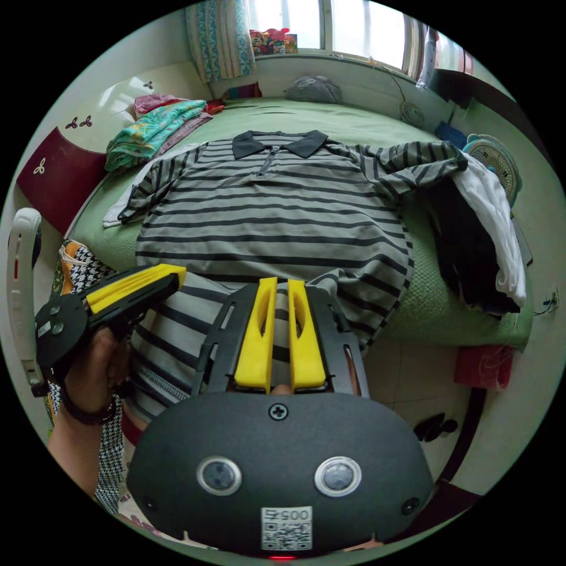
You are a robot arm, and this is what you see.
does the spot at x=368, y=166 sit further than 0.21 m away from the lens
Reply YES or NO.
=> YES
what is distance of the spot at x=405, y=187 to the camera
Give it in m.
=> approximately 0.217 m
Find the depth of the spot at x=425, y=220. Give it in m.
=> approximately 0.254 m
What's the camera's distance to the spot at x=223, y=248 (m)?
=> approximately 0.257 m
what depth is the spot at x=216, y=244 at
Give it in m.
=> approximately 0.262 m
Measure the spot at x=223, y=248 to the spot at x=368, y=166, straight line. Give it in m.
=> approximately 0.363 m
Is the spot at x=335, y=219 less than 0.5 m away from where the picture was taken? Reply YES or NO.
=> YES
